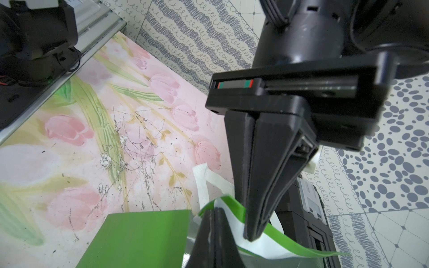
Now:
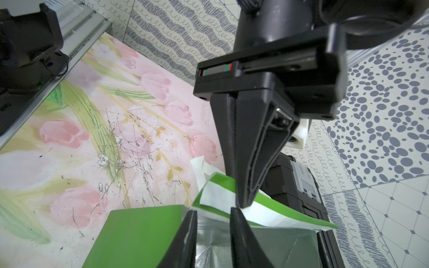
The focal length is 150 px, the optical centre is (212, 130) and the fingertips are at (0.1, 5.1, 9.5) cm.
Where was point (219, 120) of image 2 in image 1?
[233, 140]
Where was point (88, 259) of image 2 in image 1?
[80, 264]
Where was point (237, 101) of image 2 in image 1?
[258, 122]
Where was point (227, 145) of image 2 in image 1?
[240, 168]
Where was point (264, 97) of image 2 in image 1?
[292, 124]
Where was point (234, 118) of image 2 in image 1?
[251, 140]
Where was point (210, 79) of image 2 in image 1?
[226, 94]
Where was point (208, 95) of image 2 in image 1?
[222, 111]
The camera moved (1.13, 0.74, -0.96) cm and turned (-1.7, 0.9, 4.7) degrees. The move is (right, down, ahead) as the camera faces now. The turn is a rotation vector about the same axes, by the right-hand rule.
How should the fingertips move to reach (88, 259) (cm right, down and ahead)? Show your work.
In image 1: (80, 264)
Lens distortion: small, but non-square pixels can throw off triangulation
Estimated depth ≈ 22.4 cm
Right of the camera ≈ -18.5 cm
Down from the camera ≈ 17.9 cm
From the fingertips = (right, down, depth) - fingertips = (-18.5, 17.9, 22.4) - (0.1, 5.1, 9.5) = (-18.6, 12.8, 12.9) cm
Is that point where the fingertips would close? no
